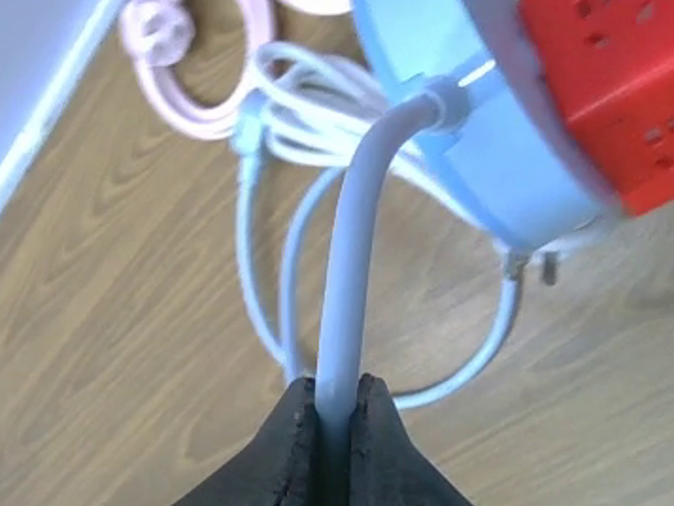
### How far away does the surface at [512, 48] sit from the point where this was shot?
190mm

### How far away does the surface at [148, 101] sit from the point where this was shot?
446mm

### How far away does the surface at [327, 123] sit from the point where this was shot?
333mm

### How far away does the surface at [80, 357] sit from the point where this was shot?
552mm

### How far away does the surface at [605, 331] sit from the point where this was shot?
316mm

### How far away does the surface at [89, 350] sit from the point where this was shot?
544mm

